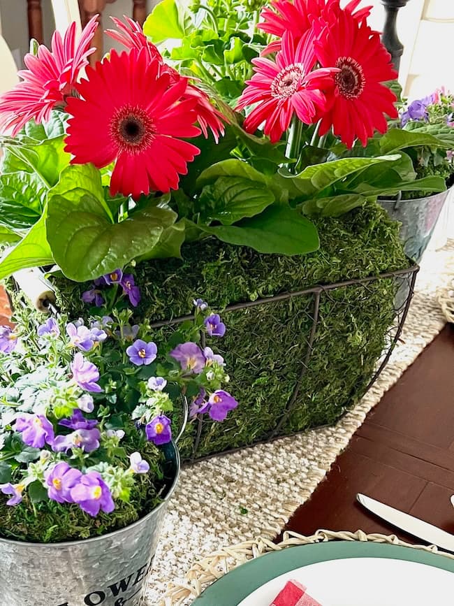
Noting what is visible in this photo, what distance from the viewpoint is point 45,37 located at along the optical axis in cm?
239

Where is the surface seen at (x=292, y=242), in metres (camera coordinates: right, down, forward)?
(0.05, -0.05, 0.55)

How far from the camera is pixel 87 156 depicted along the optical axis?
464mm

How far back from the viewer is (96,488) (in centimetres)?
37

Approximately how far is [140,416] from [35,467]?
0.24 ft

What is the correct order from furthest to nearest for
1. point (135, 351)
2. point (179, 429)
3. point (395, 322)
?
point (395, 322) > point (179, 429) > point (135, 351)

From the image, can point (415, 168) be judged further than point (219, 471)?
Yes

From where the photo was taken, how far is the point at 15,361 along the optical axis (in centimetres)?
46

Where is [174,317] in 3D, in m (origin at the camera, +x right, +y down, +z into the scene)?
(-0.04, 0.01, 0.53)

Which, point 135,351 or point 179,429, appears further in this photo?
point 179,429

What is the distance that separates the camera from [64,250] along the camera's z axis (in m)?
0.46

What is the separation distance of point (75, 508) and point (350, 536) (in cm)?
21

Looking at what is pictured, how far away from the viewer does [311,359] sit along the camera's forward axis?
63 cm

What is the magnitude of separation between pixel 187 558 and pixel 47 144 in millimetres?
336

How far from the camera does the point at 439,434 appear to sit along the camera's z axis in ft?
2.23

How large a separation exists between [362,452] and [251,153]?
296 mm

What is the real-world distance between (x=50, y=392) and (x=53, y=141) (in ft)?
0.73

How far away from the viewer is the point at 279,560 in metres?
0.45

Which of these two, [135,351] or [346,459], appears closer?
[135,351]

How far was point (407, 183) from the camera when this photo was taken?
615 mm

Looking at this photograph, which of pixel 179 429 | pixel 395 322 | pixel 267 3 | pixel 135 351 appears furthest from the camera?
pixel 395 322

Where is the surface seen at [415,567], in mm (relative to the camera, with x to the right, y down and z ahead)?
(121, 169, 443)

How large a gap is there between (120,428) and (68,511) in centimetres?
6
